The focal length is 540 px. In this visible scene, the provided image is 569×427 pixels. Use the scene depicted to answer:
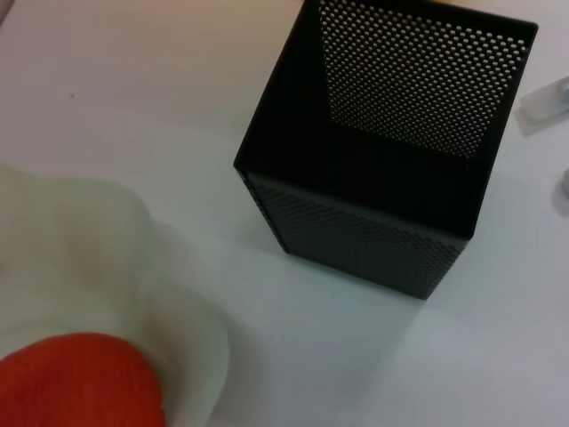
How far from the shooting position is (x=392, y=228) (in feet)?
0.538

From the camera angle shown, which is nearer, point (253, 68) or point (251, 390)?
point (251, 390)

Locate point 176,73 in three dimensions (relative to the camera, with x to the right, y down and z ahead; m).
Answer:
(-0.059, -0.082, 0.314)

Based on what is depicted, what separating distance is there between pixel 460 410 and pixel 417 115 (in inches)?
5.14

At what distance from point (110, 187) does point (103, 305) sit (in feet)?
0.225

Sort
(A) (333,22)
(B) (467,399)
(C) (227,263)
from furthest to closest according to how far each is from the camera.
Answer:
(C) (227,263) → (B) (467,399) → (A) (333,22)

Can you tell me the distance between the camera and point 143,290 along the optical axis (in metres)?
0.257

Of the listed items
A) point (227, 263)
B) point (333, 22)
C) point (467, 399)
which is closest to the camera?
point (333, 22)

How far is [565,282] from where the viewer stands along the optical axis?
24.7 cm

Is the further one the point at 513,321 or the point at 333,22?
the point at 513,321

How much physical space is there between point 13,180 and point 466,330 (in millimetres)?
218

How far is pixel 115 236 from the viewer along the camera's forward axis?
9.91 inches

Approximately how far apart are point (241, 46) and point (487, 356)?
209 millimetres

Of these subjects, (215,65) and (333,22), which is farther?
(215,65)

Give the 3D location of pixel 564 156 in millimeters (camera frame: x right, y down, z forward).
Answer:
(138, -29, 264)

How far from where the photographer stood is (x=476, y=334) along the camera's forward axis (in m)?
0.246

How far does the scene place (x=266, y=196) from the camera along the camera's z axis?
0.592ft

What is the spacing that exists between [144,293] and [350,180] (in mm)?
115

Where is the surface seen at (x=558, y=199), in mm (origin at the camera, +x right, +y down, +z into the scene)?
(132, -8, 258)

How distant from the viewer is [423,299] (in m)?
0.252

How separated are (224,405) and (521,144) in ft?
0.628

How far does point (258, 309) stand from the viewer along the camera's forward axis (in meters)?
0.265

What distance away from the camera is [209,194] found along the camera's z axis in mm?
288
